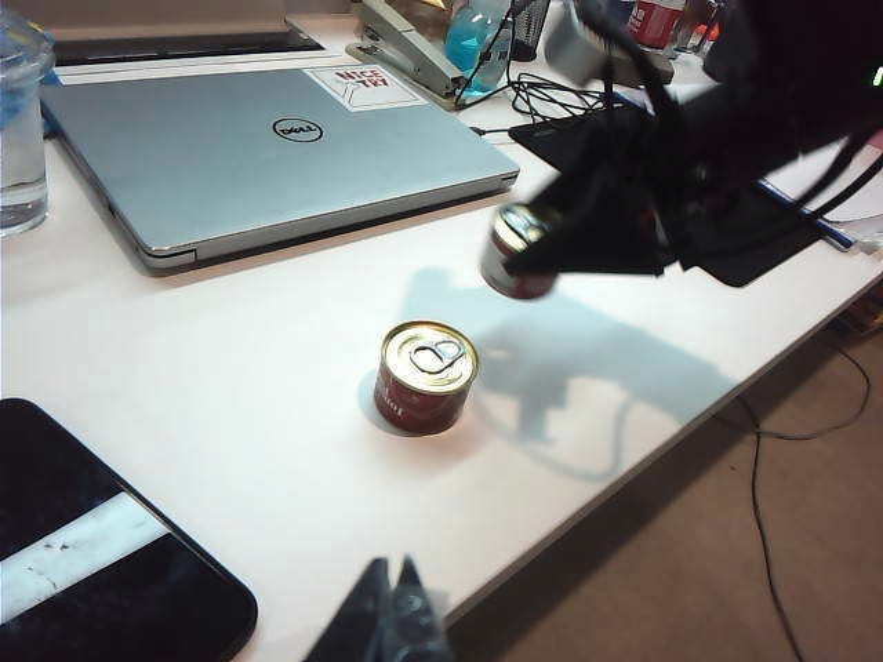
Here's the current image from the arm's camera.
Query: How far away along the pointing direction is the gold lid near (431,357) from the gripper fingertips? Report lengths in inches. Return JSON.
Result: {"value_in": 8.9}
Query: For this frame, decide whether the end effector is aligned with the gold lid near (431,357) to within 2 inches. Return JSON.
Result: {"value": false}
